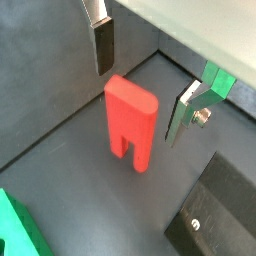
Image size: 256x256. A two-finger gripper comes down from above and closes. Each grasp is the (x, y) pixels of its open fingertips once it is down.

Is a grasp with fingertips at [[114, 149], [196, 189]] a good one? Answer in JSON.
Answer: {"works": false, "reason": "misses"}

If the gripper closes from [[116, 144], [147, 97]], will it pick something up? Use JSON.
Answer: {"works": true}

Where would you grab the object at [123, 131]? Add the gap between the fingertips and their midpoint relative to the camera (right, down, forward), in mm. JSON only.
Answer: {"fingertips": [[98, 108], [161, 139]], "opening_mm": 86, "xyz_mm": [4, -6, 193]}

